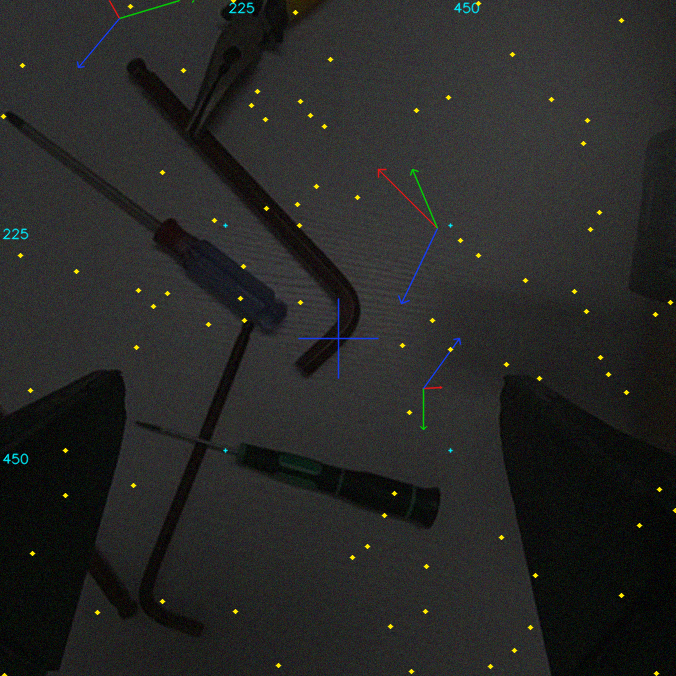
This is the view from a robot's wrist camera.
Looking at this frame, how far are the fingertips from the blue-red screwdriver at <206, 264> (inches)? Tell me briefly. 7.7 inches away.
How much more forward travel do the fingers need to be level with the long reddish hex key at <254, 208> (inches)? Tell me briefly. About 7.0 inches, forward only.
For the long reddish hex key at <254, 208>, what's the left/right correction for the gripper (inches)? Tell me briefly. About 1.4 inches to the left, I think.
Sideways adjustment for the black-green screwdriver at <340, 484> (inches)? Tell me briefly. Probably 0.3 inches to the right.
